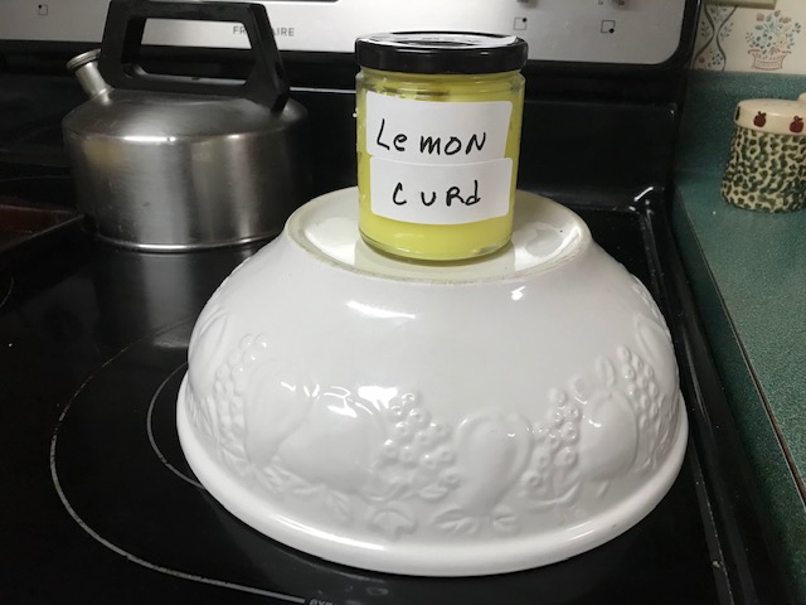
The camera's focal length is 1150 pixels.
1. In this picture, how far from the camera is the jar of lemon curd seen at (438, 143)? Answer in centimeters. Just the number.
51.1
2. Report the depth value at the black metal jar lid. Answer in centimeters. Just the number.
48.4
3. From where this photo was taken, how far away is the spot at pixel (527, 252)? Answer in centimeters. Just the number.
55.3
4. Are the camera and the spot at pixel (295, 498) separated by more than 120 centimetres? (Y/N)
N
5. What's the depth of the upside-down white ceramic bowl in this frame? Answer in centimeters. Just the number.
48.7
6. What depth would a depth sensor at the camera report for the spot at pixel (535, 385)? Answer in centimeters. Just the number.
49.2
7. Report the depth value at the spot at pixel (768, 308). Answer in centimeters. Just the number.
66.4
